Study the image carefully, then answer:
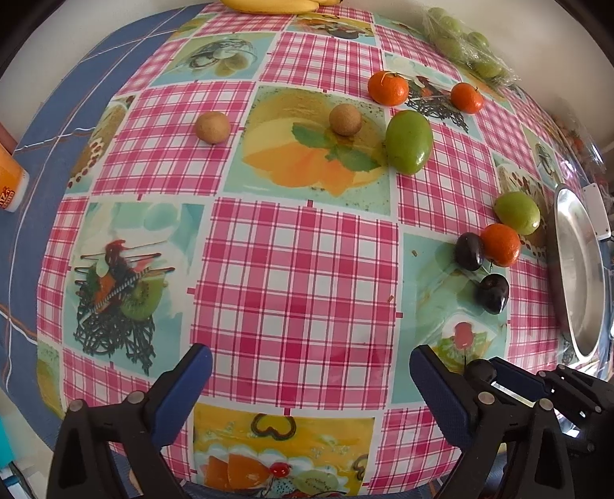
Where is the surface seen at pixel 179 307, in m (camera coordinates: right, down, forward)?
(-0.077, 0.033, 0.130)

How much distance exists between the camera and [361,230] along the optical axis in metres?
0.16

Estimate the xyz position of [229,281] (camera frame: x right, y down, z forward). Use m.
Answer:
(-0.046, 0.018, 0.138)

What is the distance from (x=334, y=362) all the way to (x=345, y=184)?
11.7 cm

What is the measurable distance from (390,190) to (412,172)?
22 millimetres

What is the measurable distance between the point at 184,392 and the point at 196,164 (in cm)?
14.7

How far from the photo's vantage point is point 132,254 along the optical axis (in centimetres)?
13.5

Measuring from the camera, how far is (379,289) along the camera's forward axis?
0.15 metres

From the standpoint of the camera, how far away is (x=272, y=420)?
0.387ft

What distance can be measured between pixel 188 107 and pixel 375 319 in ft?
0.74

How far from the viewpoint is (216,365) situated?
0.406 feet

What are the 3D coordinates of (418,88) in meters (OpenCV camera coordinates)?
(0.123, -0.185, 0.213)

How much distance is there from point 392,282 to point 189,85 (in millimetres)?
249

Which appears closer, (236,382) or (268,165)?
(236,382)

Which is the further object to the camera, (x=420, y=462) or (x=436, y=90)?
(x=436, y=90)

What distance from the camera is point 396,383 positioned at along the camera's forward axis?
0.13m

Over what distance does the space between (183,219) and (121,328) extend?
3.32 inches

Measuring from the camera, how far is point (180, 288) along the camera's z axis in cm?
13.3

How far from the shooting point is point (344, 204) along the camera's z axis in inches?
6.32

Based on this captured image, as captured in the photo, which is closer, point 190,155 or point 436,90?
point 190,155

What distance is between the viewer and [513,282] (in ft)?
0.54
